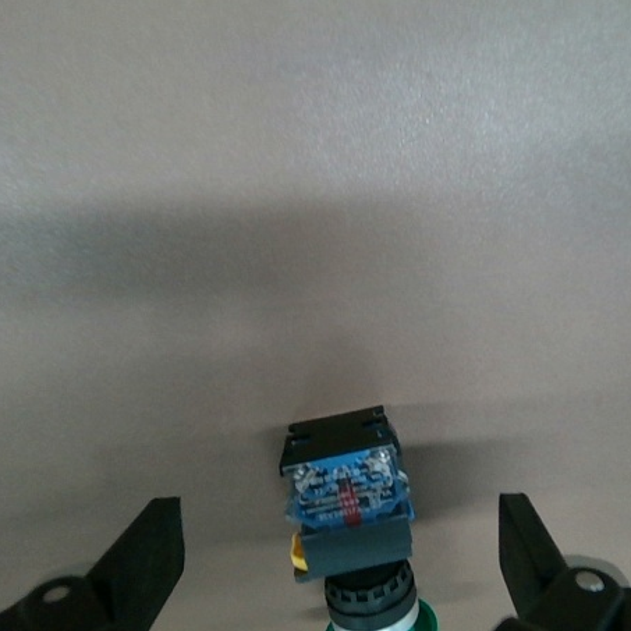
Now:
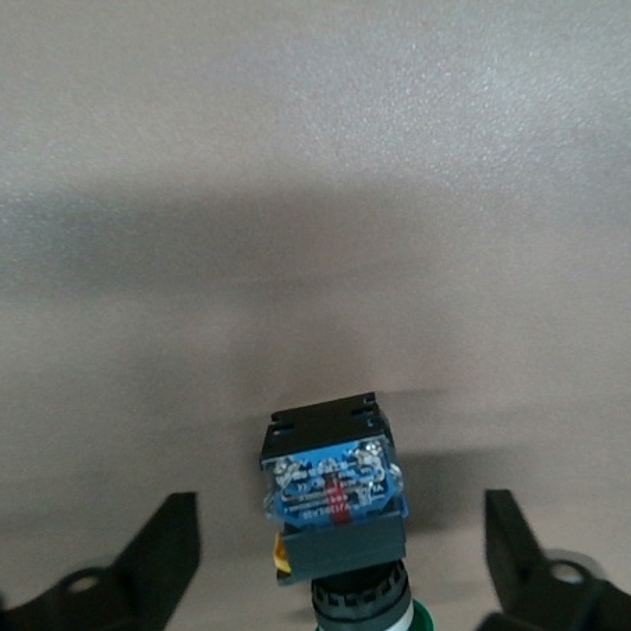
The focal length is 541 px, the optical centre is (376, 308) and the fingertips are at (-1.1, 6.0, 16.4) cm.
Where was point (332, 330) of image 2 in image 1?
[344, 349]
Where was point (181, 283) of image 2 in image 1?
[199, 300]
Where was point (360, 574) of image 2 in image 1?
[369, 572]
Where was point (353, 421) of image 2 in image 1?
[364, 432]
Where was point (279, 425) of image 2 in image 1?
[296, 436]
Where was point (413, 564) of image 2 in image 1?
[418, 563]
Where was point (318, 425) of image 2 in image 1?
[332, 436]
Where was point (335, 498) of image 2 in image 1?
[348, 502]
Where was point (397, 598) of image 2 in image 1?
[404, 595]
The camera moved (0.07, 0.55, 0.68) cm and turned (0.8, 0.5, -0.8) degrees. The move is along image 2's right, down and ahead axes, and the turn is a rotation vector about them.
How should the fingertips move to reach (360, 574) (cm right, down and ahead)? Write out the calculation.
In image 1: (369, 572)
Lens distortion: small
Without the rotation = (369, 572) rotated by (-0.8, -0.5, 0.8) degrees = (360, 581)
Shift in y = 581 - 574 = 7 px, too small to triangulate
Depth ≈ 14.4 cm
Right of the camera = (x - centre x) · depth / focal length = (360 - 376) · 14.4 / 541 = -0.4 cm
Down from the camera = (y - centre y) · depth / focal length = (574 - 308) · 14.4 / 541 = 7.1 cm
From the fingertips = (right, down, depth) - fingertips = (-0.4, 7.1, 14.4) - (-1.1, 6.0, 16.4) = (0.7, 1.1, -2.0) cm
Between the fingers? yes
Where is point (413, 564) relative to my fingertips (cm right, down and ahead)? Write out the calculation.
In image 1: (418, 563)
Lens distortion: small
Without the rotation = (418, 563) rotated by (-0.8, -0.5, 0.8) degrees = (410, 573)
Shift in y = 573 - 564 = 9 px, too small to triangulate
Depth ≈ 17.8 cm
Right of the camera = (x - centre x) · depth / focal length = (413 - 376) · 17.8 / 541 = 1.2 cm
Down from the camera = (y - centre y) · depth / focal length = (564 - 308) · 17.8 / 541 = 8.4 cm
From the fingertips = (right, down, depth) - fingertips = (1.2, 8.4, 17.8) - (-1.1, 6.0, 16.4) = (2.3, 2.4, 1.4) cm
Between the fingers? no
